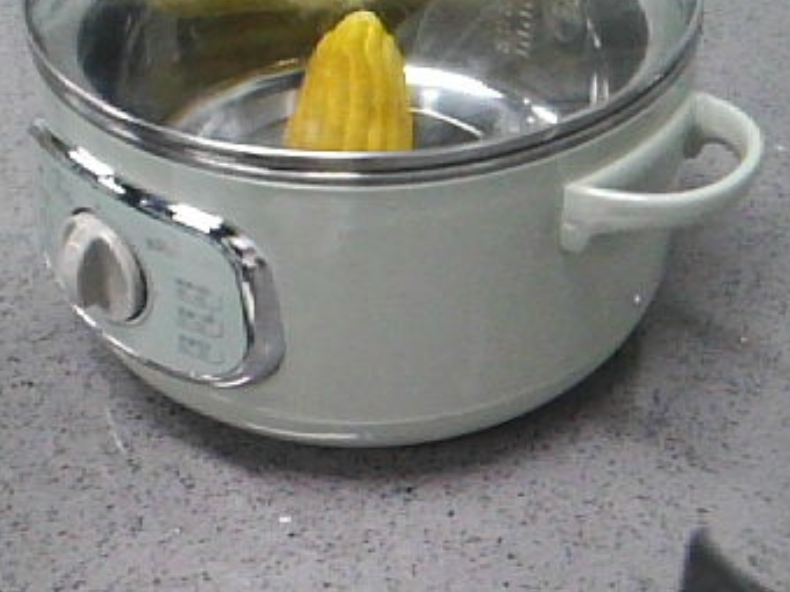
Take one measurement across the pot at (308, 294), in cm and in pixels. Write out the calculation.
Real size: about 23.7 cm
Edges: (37, 184), (754, 123)
Size in pixels = sqrt((754 - 37)^2 + (184 - 123)^2) = 720 px
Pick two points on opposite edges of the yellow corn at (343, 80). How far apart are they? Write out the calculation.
Real size: about 4.0 cm
Edges: (304, 80), (404, 80)
Size in pixels = 404 - 304 = 100 px
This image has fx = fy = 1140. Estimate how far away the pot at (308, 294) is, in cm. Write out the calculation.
Depth = focal length * real size / size in pixels = 1140 * 23.7 / 720 = 37.5 cm
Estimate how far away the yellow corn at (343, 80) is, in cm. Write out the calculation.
Depth = focal length * real size / size in pixels = 1140 * 4.0 / 100 = 45.6 cm
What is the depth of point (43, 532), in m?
0.409
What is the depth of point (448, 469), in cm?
42.4
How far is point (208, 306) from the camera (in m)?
0.362
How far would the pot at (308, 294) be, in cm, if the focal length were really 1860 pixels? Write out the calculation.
Depth = focal length * real size / size in pixels = 1860 * 23.7 / 720 = 61.2 cm
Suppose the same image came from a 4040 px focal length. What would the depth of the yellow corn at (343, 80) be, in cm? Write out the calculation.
Depth = focal length * real size / size in pixels = 4040 * 4.0 / 100 = 161.6 cm
